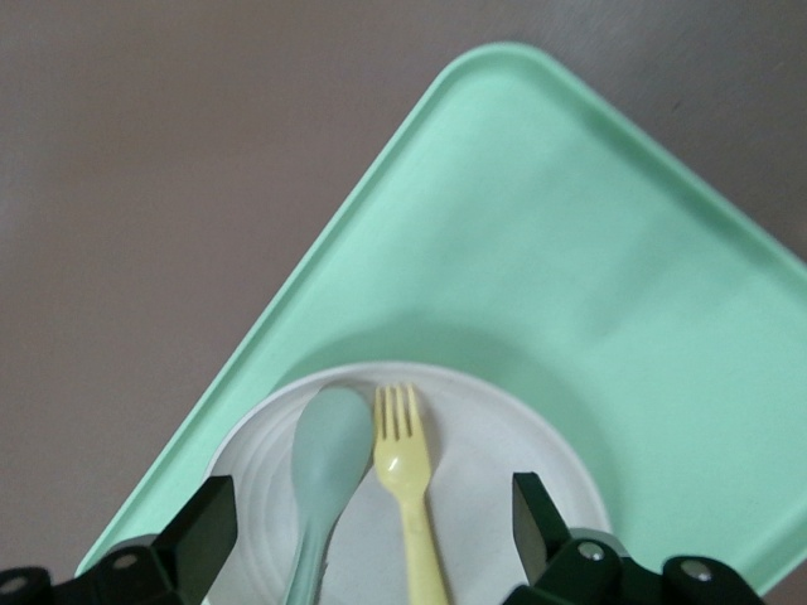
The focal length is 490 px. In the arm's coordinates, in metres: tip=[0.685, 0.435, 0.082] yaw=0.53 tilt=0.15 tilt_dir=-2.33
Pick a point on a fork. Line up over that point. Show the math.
Fork: pixel (406, 485)
Going straight down, the gripper lands at: (403, 408)
Offset right in the picture ~ 0.002 m
Offset up in the picture ~ -0.038 m
Picture right, in the arm's axes = (cos(yaw), sin(yaw)) = (cos(0.53), sin(0.53)) = (0.863, 0.506)
Picture up, in the arm's axes = (-sin(yaw), cos(yaw)) = (-0.506, 0.863)
Move = offset right * picture right + offset up * picture up = 0.002 * (0.863, 0.506) + (-0.038) * (-0.506, 0.863) = (0.021, -0.032) m
Target = tip + move = (0.685, 0.435) + (0.021, -0.032) = (0.706, 0.403) m
Distance to move = sqrt(0.021**2 + (-0.032)**2) = 0.038 m
Lined up before the move (within 0.02 m)? 0.038 >= 0.02, so no
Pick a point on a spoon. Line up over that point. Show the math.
Spoon: pixel (325, 459)
Going straight down, the gripper lands at: (403, 408)
Offset right in the picture ~ -0.033 m
Offset up in the picture ~ -0.018 m
Picture right, in the arm's axes = (cos(yaw), sin(yaw)) = (cos(0.53), sin(0.53)) = (0.863, 0.506)
Picture up, in the arm's axes = (-sin(yaw), cos(yaw)) = (-0.506, 0.863)
Move = offset right * picture right + offset up * picture up = -0.033 * (0.863, 0.506) + (-0.018) * (-0.506, 0.863) = (-0.019, -0.032) m
Target = tip + move = (0.685, 0.435) + (-0.019, -0.032) = (0.666, 0.403) m
Distance to move = sqrt((-0.019)**2 + (-0.032)**2) = 0.037 m
Lined up before the move (within 0.02 m)? 0.037 >= 0.02, so no
